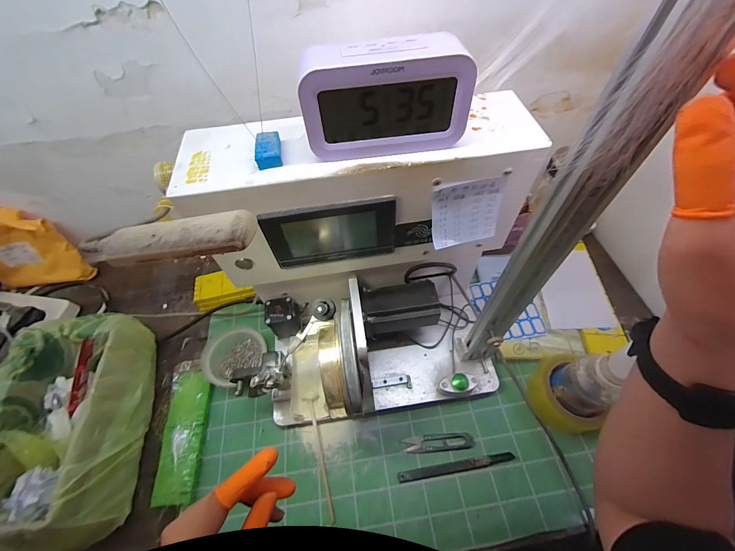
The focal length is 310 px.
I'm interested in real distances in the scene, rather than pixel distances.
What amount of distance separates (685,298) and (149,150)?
0.70 m

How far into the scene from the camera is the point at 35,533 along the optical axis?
0.37m

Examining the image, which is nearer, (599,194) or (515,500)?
(599,194)

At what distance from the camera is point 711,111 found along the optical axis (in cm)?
13.8

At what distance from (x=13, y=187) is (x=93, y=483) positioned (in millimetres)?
533

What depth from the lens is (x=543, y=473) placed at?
433mm

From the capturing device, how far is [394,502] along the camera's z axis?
0.43 m

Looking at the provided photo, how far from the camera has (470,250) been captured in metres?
0.49

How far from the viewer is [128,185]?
23.20 inches

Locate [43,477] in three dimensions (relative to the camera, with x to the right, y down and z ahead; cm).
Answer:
(-41.2, 25.7, 39.9)

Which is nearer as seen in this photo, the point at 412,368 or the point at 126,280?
the point at 412,368

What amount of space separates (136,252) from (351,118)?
0.18 metres

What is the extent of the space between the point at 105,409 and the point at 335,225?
1.359ft

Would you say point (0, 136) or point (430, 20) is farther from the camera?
point (0, 136)

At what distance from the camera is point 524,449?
450 millimetres

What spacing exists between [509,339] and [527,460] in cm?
17.5

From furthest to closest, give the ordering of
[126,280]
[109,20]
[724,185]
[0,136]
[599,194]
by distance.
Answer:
1. [126,280]
2. [0,136]
3. [109,20]
4. [599,194]
5. [724,185]

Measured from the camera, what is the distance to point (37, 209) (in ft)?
2.00

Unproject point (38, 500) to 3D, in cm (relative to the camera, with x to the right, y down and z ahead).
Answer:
(-40.4, 27.6, 38.6)

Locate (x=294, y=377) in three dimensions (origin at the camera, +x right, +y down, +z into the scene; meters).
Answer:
(-0.117, 0.163, 0.504)

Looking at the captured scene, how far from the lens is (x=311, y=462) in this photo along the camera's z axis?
46.1 centimetres

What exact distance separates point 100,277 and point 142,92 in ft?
1.44

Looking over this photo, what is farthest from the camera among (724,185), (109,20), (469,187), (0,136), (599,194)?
(0,136)
